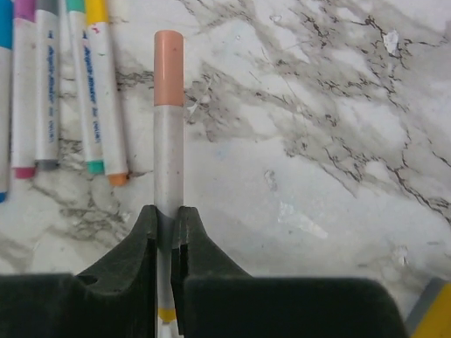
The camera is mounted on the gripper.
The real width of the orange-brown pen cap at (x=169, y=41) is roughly 0.5 inches.
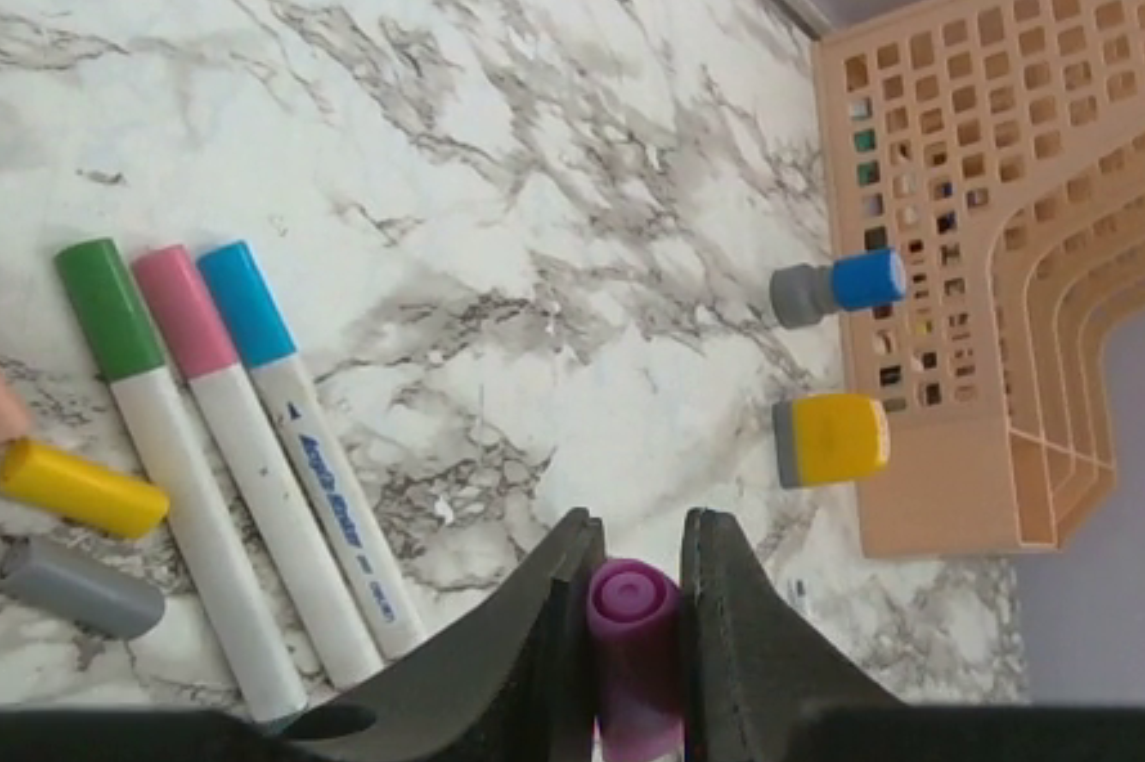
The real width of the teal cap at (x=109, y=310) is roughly 0.5 inches.
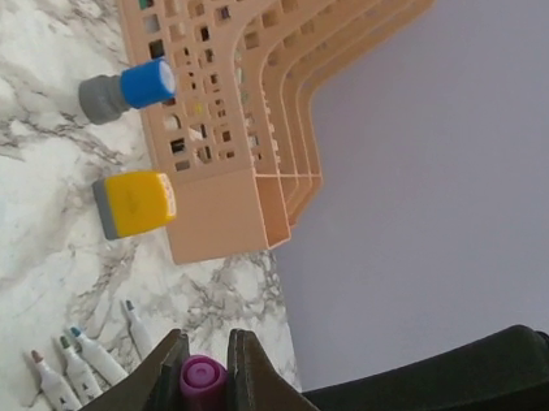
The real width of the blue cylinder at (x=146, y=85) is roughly 1.0 inches.
